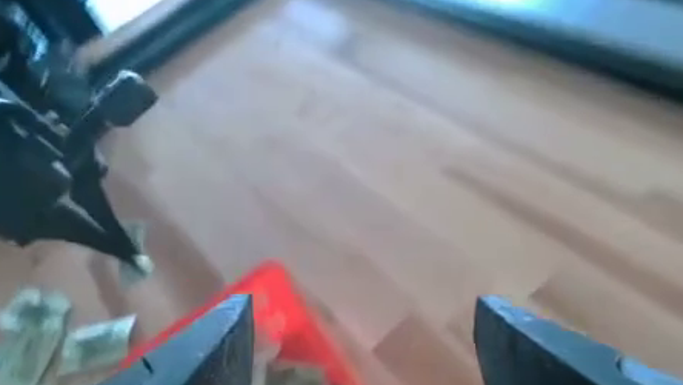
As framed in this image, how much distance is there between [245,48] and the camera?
594mm

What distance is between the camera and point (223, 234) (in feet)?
1.35

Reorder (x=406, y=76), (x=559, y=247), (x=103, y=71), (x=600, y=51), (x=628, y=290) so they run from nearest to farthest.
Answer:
(x=628, y=290) < (x=559, y=247) < (x=600, y=51) < (x=406, y=76) < (x=103, y=71)

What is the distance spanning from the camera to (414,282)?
33.3 centimetres

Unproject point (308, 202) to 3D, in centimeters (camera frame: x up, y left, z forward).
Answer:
(-0.9, 2.7, 40.7)

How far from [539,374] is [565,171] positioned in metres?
0.31

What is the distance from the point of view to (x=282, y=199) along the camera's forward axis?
41.8 cm

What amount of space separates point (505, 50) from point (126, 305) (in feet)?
1.28

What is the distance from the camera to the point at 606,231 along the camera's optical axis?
319 millimetres

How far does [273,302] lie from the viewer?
1.038 ft

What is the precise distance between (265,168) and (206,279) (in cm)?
11.6

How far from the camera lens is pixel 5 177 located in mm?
244

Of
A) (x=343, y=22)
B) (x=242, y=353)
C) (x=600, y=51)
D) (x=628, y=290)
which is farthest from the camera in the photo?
(x=343, y=22)

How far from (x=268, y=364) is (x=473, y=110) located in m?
0.26

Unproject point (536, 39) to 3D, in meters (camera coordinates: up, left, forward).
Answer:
(0.131, -0.167, 0.446)

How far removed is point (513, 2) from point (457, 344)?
1.109ft

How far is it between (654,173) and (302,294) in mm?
248

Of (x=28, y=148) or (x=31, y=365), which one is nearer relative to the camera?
(x=28, y=148)

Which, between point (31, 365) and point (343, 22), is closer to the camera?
point (31, 365)

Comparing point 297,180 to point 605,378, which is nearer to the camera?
point 605,378

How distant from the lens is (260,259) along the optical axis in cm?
38.2

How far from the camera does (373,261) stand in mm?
353

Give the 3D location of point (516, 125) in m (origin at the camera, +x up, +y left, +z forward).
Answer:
(0.051, -0.134, 0.396)
